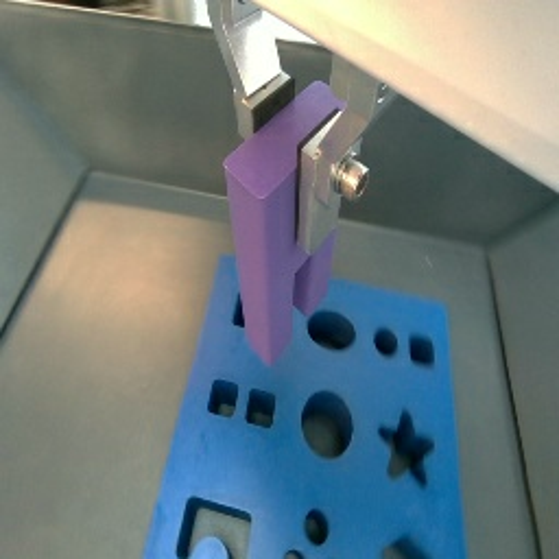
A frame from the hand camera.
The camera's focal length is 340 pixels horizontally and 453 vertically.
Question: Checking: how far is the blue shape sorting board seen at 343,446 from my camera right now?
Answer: 303 millimetres

